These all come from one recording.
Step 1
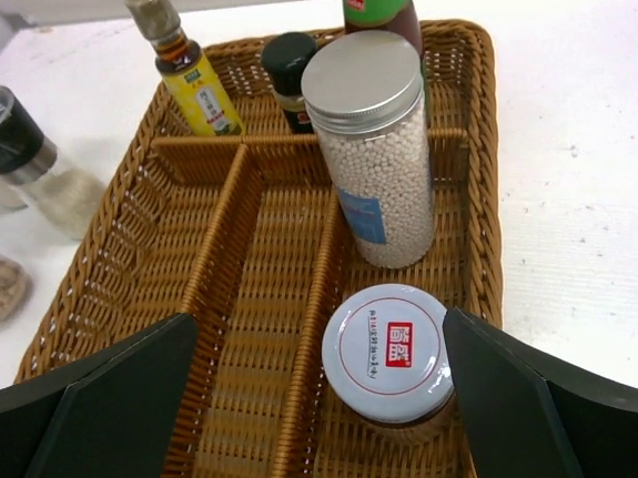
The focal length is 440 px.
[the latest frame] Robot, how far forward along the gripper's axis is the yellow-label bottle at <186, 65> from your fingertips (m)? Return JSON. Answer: {"result_m": 0.239}
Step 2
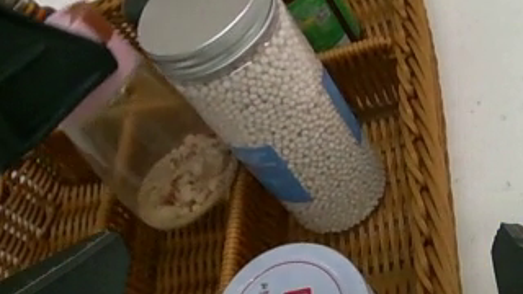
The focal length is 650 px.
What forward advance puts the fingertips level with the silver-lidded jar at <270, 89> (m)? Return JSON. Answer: {"result_m": 0.111}
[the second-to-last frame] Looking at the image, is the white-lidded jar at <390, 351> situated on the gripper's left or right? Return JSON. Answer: {"result": "right"}
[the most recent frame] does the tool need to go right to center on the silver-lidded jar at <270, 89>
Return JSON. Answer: {"result": false}
